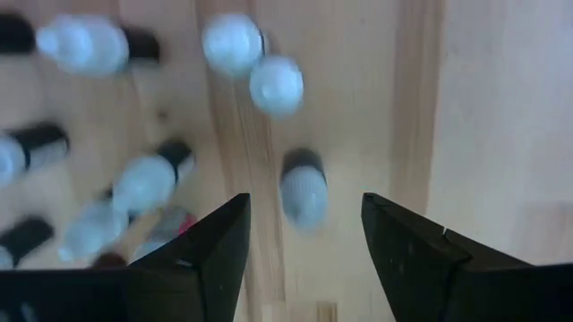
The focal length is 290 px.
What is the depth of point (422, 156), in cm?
13.4
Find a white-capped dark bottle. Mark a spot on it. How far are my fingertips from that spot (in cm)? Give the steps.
Where the fingertips would meet: pixel (313, 209), depth ~ 10.9 cm
White-capped dark bottle: pixel (34, 146), depth ~ 12.0 cm
Ahead = object depth - fingertip depth = 12.0 - 10.9 = 1.1 cm
Right of the fingertips ~ -11.5 cm
Down from the fingertips ~ -2.4 cm
Total distance = sqrt(ahead**2 + right**2 + down**2) = sqrt(1.1**2 + (-11.5)**2 + (-2.4)**2) = 11.8 cm
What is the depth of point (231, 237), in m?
0.08
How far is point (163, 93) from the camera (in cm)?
12.9
